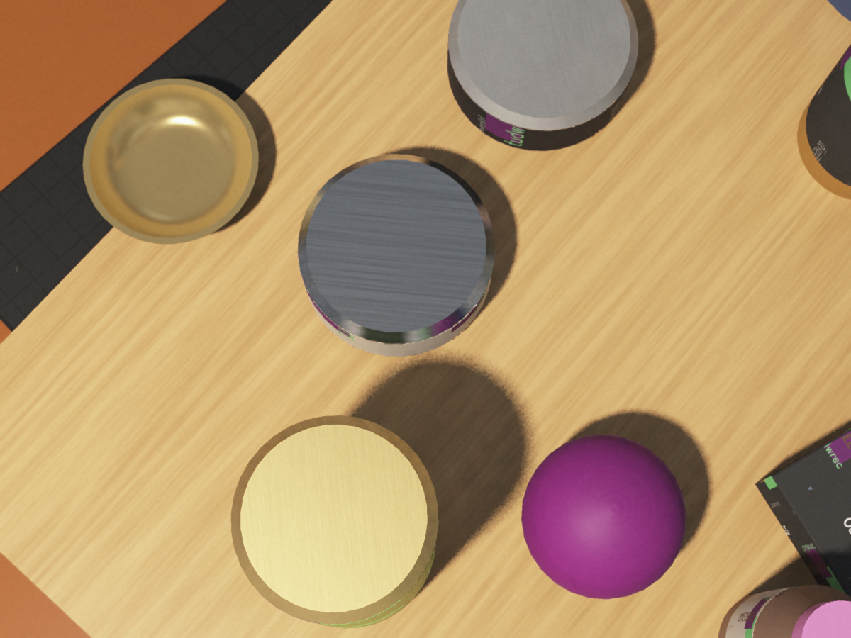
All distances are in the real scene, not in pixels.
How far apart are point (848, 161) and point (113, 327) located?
33.1 cm

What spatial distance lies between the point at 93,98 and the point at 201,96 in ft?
2.684

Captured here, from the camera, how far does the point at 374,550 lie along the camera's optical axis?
1.577ft

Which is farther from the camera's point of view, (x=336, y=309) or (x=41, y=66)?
(x=41, y=66)

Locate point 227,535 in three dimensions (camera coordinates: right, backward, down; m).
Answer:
(-0.086, -0.591, 0.093)

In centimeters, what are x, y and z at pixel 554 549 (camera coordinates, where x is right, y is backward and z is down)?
(5.1, -53.7, 9.0)

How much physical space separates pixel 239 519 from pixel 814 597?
0.212 metres

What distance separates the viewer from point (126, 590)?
1.920 ft

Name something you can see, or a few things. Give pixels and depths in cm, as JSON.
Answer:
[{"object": "bowl", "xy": [170, 161], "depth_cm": 62.6}]

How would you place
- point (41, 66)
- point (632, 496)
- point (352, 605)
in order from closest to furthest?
point (352, 605) < point (632, 496) < point (41, 66)

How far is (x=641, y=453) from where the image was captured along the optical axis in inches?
21.50

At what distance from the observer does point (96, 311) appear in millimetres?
614

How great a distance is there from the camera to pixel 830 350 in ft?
2.003

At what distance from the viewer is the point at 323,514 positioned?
0.484 meters

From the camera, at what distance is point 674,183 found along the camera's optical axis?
629 millimetres

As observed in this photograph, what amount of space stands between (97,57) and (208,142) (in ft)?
2.737

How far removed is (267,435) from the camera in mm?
601

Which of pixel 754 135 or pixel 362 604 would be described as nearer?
pixel 362 604
